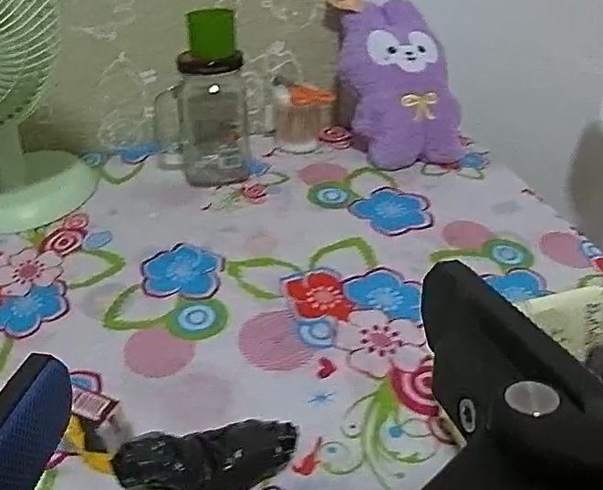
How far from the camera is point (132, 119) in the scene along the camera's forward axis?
0.691 metres

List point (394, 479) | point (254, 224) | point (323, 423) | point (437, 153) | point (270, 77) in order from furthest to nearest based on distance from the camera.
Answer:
point (270, 77), point (437, 153), point (254, 224), point (323, 423), point (394, 479)

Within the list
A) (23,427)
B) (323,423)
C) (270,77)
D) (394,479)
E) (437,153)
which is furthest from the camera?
(270,77)

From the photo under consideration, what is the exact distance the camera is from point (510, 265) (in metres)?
0.483

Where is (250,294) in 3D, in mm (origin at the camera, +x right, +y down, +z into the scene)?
(-41, 40, 455)

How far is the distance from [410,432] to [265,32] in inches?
20.63

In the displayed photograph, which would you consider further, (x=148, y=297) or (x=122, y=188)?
(x=122, y=188)

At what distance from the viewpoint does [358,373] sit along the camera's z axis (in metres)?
0.380

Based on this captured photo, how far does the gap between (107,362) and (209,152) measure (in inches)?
10.90

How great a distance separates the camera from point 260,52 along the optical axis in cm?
68.7

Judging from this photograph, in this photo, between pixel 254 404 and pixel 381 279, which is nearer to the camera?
pixel 254 404

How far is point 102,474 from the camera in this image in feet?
1.002

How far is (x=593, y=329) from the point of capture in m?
0.301

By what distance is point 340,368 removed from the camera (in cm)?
38.5

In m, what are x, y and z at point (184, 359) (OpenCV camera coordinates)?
(-0.083, 0.082, 0.391)

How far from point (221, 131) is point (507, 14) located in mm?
468

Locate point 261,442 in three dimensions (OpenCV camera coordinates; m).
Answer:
(-0.022, 0.108, 0.295)

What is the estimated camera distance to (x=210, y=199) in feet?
1.930

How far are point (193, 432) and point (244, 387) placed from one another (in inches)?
2.47

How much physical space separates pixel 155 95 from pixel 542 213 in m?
0.486

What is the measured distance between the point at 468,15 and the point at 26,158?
62.1 centimetres

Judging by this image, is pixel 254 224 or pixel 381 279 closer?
pixel 381 279

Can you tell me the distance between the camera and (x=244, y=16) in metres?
0.656
